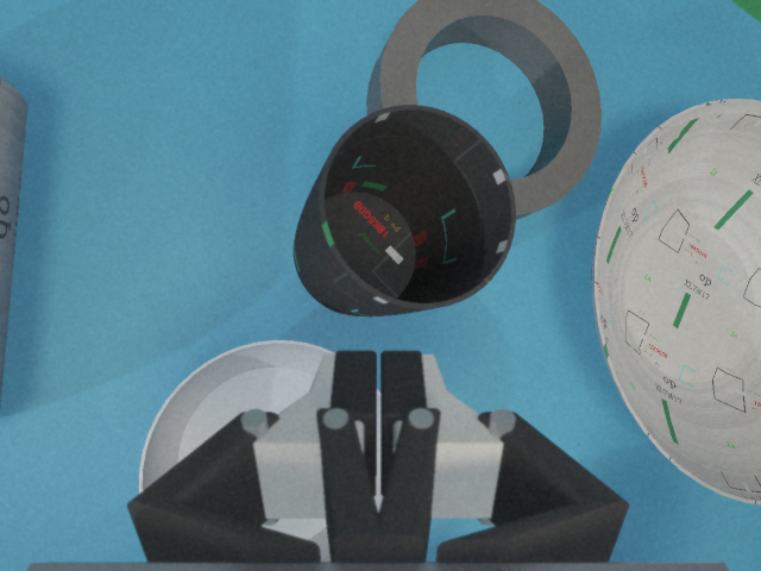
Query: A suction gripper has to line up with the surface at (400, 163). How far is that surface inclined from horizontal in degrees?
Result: 88
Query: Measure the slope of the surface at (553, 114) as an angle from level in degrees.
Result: 90
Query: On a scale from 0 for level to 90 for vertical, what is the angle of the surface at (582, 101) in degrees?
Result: 0
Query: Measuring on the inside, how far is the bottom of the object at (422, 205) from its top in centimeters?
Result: 8.5
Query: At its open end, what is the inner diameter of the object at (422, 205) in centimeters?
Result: 5.9
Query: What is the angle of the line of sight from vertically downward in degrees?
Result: 17
